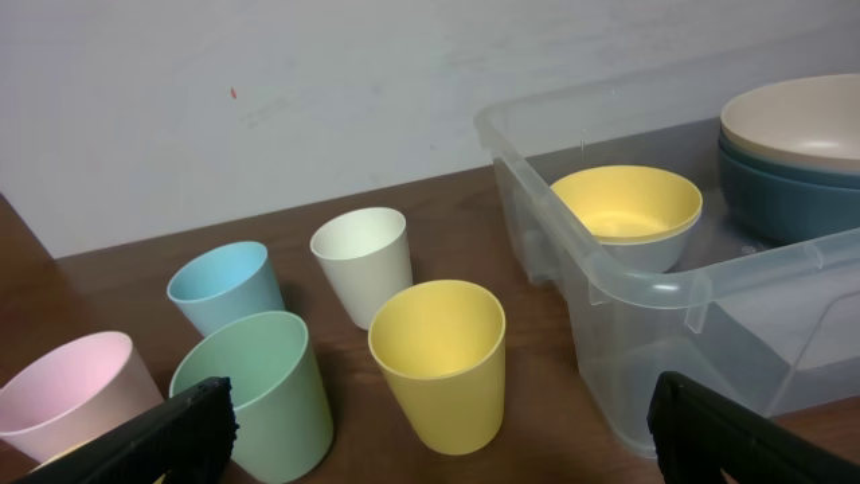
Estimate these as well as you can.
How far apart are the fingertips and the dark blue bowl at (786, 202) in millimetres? 338
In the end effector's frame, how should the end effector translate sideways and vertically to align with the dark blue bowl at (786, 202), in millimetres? right by 253 / down by 38
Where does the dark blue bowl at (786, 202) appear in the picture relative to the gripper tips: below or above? above
